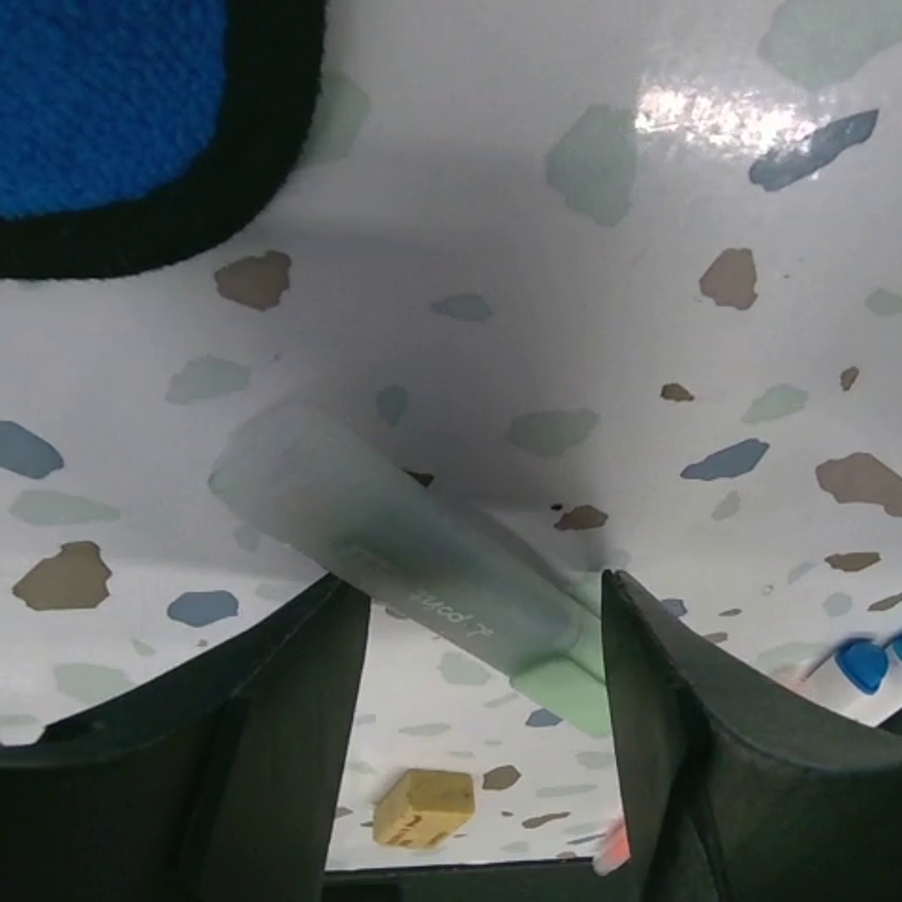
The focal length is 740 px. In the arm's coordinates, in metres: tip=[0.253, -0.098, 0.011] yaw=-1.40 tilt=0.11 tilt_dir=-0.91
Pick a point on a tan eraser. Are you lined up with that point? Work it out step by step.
Tan eraser: pixel (425, 808)
Where the gripper would land: (482, 577)
Error right in the image ≈ -0.020 m
Error up in the image ≈ -0.105 m
Image right, in the arm's axes = (cos(yaw), sin(yaw)) = (cos(-1.40), sin(-1.40)) = (0.170, -0.985)
Image up, in the arm's axes = (-sin(yaw), cos(yaw)) = (0.985, 0.170)
Move = error right · image right + error up · image up = -0.020 · (0.170, -0.985) + (-0.105) · (0.985, 0.170) = (-0.107, 0.002) m
Goal = tip + move = (0.253, -0.098) + (-0.107, 0.002) = (0.146, -0.096) m
Length of the move = √((-0.107)² + 0.002²) = 0.107 m
Lined up (within 0.02 m)? 0.107 ≥ 0.02, so no
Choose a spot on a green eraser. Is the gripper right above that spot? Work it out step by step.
Green eraser: pixel (555, 684)
Where the gripper would land: (482, 577)
Error right in the image ≈ 0.013 m
Error up in the image ≈ -0.018 m
Image right, in the arm's axes = (cos(yaw), sin(yaw)) = (cos(-1.40), sin(-1.40)) = (0.170, -0.985)
Image up, in the arm's axes = (-sin(yaw), cos(yaw)) = (0.985, 0.170)
Move = error right · image right + error up · image up = 0.013 · (0.170, -0.985) + (-0.018) · (0.985, 0.170) = (-0.016, -0.016) m
Goal = tip + move = (0.253, -0.098) + (-0.016, -0.016) = (0.237, -0.114) m
Length of the move = √((-0.016)² + (-0.016)²) = 0.023 m
Lined up (within 0.02 m)? 0.023 ≥ 0.02, so no
